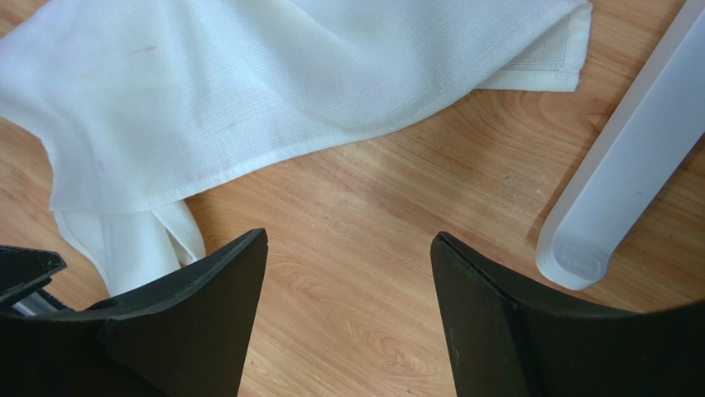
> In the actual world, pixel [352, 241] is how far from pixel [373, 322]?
roughly 61 millimetres
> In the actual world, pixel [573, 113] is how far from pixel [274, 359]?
roughly 272 millimetres
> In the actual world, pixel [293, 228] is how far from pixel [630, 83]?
roughly 211 millimetres
